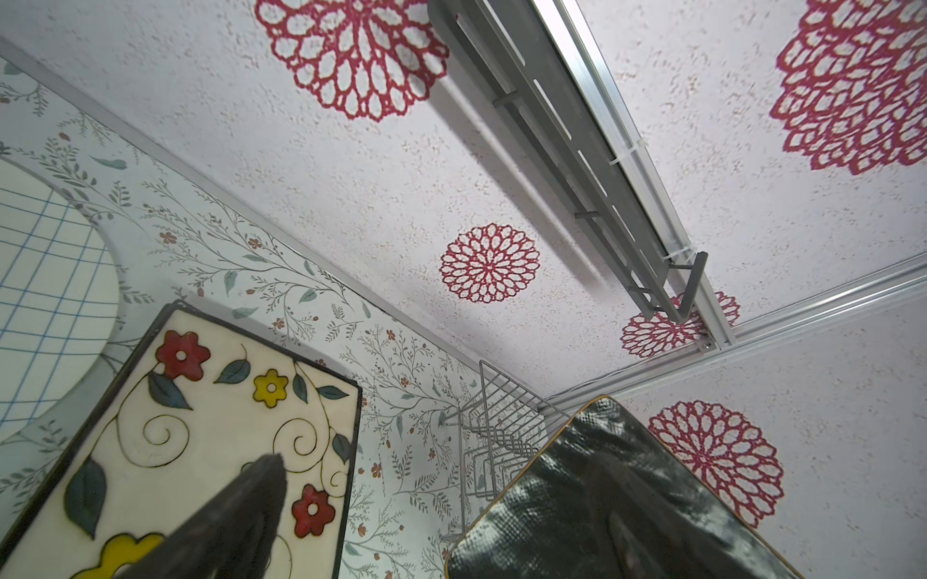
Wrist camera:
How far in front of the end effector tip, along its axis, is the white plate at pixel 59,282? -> About 186 millimetres.
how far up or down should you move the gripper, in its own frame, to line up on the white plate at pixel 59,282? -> 30 millimetres down.
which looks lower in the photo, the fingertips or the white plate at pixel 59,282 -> The fingertips.
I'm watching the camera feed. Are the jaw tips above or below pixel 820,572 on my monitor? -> Above.
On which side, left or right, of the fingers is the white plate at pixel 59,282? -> Left.
